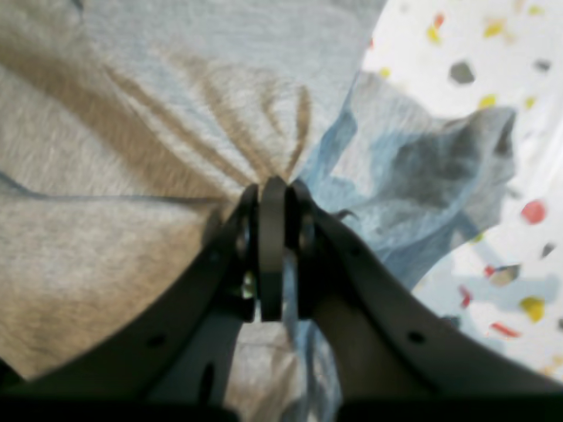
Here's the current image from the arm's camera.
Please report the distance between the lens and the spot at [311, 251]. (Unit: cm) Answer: 8.9 cm
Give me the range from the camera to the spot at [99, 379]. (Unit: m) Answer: 0.048 m
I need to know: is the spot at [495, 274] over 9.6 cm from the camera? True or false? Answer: true
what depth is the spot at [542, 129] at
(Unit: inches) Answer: 7.1 in
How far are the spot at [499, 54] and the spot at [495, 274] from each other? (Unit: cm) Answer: 12.7 cm
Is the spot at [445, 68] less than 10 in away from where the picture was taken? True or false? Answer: true
